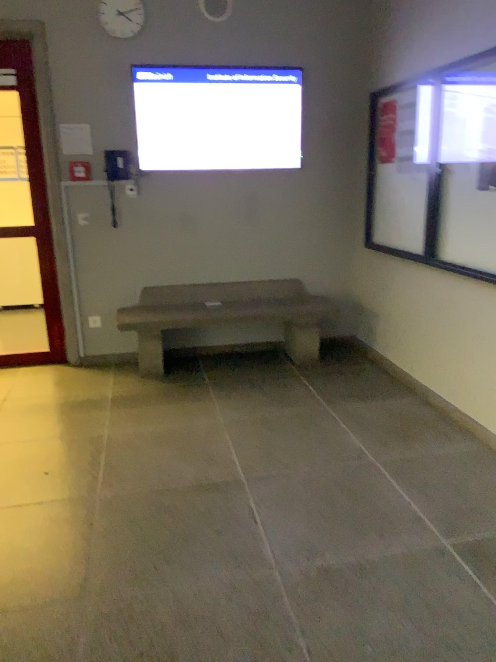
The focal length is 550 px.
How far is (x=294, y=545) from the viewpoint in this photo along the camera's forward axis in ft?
7.18

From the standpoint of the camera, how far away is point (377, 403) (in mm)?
3555

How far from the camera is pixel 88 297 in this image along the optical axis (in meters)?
4.31

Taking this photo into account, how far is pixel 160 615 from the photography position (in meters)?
1.85

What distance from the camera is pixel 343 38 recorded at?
4.22 meters

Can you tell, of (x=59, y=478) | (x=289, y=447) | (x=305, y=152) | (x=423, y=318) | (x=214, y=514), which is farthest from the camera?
(x=305, y=152)

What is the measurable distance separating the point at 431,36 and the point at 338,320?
224 centimetres

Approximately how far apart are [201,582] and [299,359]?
98.4 inches

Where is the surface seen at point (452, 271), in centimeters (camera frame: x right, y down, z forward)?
(120, -31, 321)

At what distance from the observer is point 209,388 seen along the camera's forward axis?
3.87 metres

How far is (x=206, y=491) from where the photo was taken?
2.59m

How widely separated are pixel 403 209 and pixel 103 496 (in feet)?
8.63

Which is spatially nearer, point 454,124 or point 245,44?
point 454,124

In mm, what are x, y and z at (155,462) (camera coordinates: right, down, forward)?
(-480, 725, 2863)

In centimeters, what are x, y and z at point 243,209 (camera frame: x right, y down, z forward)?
(-3, -91, 437)

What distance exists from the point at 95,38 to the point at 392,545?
12.3 ft

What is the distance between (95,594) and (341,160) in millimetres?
3606

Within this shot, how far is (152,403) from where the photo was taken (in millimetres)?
3629

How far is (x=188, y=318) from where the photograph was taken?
3.99m

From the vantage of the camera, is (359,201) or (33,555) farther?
(359,201)

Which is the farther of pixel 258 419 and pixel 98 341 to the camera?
pixel 98 341

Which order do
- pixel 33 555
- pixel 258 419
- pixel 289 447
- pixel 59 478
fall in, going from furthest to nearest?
pixel 258 419 → pixel 289 447 → pixel 59 478 → pixel 33 555

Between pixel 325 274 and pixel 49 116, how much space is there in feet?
8.02
